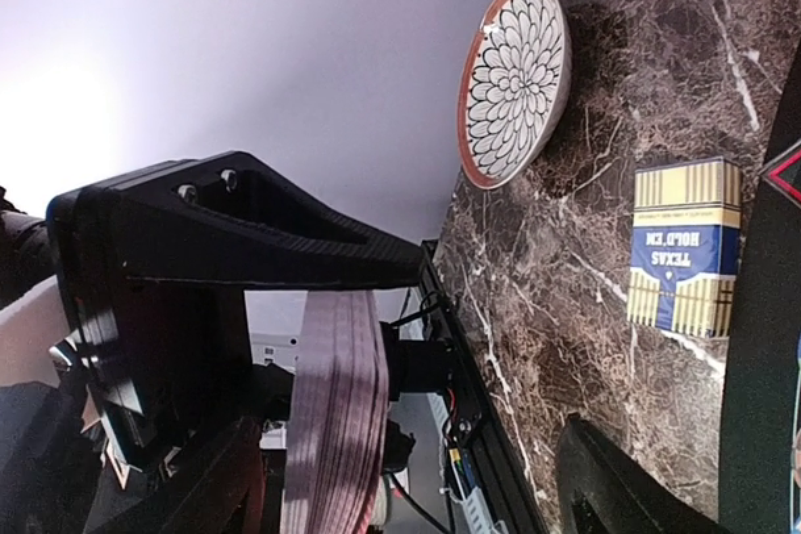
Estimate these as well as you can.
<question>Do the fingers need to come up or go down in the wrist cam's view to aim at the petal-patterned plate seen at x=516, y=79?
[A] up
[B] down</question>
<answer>A</answer>
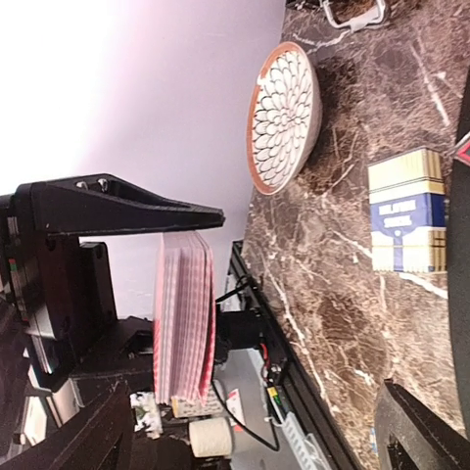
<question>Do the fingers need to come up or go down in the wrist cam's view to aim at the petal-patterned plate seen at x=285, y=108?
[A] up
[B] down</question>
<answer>A</answer>
